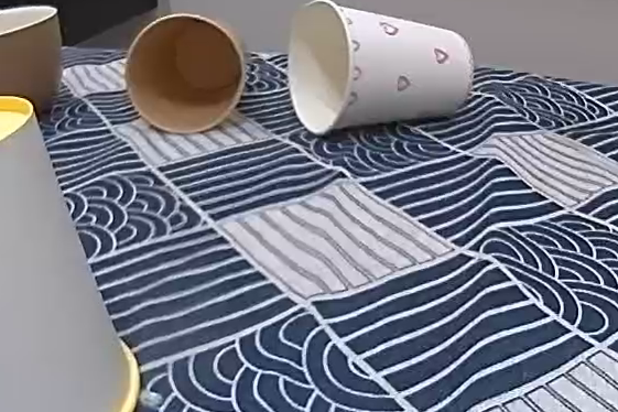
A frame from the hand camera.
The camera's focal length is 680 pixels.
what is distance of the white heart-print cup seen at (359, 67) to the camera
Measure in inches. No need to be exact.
Around 13 inches.
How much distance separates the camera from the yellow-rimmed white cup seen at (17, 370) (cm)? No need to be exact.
16 centimeters from the camera.
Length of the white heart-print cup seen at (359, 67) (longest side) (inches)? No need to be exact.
About 4 inches, I think.
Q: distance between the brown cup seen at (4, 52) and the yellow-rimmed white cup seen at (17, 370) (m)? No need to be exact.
Roughly 0.29 meters.
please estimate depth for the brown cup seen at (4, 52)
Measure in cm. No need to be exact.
37 centimeters.
